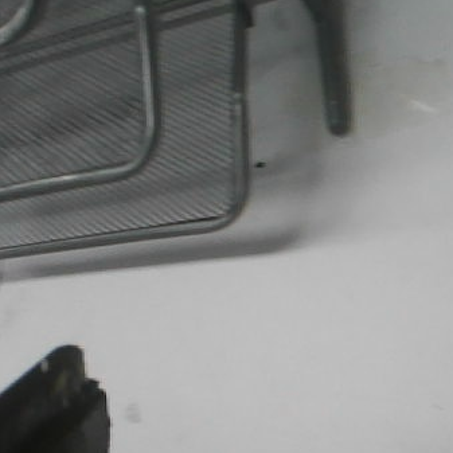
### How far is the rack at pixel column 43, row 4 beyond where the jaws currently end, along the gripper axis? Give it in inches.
around 5 in

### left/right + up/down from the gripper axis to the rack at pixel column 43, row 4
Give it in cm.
8 cm left, then 6 cm up

